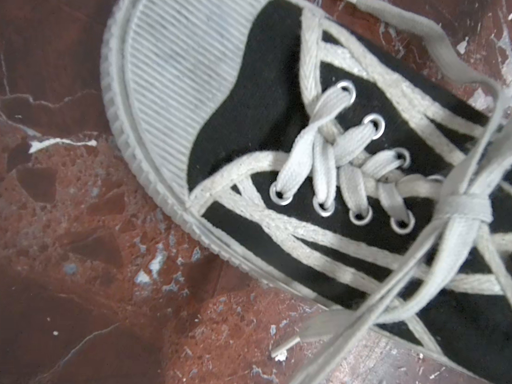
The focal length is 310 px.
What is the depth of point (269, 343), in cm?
15.0
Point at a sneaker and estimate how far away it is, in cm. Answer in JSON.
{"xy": [323, 165], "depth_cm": 10.8}
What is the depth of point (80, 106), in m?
0.134
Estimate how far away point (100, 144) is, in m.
0.136
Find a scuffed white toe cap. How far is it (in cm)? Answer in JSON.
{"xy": [175, 40], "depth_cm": 10.3}
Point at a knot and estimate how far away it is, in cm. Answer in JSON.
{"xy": [458, 206], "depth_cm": 9.0}
